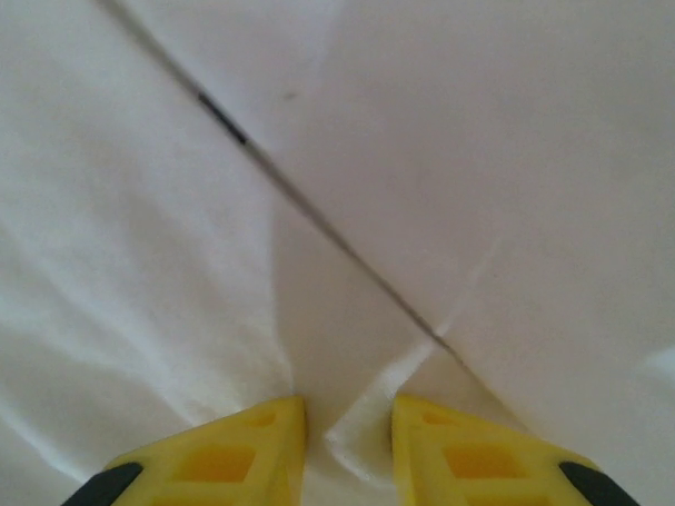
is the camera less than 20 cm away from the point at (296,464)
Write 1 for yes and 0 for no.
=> 1
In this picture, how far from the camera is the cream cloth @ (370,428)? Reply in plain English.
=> 9.6 cm.
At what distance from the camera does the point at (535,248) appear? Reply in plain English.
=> I'd estimate 8.3 cm.
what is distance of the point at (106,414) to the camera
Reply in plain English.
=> Depth: 9.9 cm.
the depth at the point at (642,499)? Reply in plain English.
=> It's 9.7 cm away.
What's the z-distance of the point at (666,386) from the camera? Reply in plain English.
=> That's 8.9 cm.
